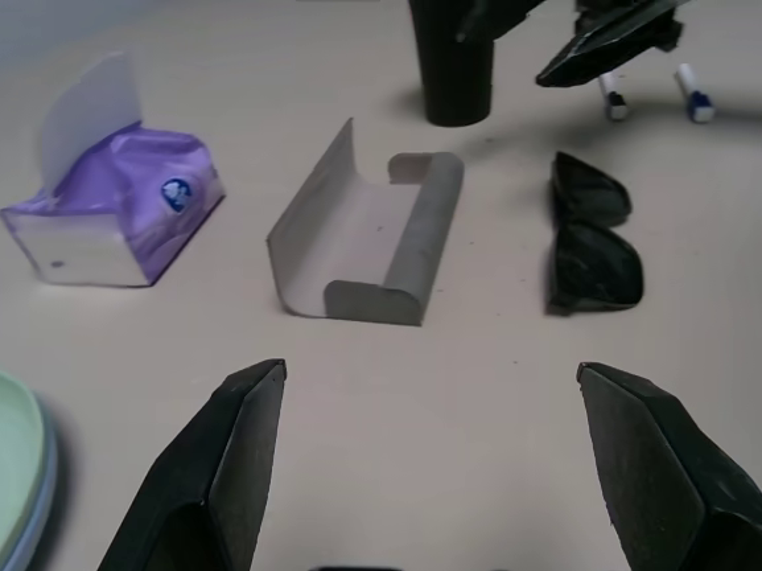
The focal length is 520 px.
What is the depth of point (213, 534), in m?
0.077
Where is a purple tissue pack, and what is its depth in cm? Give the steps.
Position in the image: (135, 188)
Edges: (33, 264), (165, 131)
Size in pixels = √((165 − 33)² + (264 − 131)²) = 187 px
Physical size ≈ 12.8 cm
Distance = focal length × physical size ÷ size in pixels = 520 × 12.8 ÷ 187 = 35.6 cm
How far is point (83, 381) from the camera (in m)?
0.287
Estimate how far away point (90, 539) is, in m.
0.215
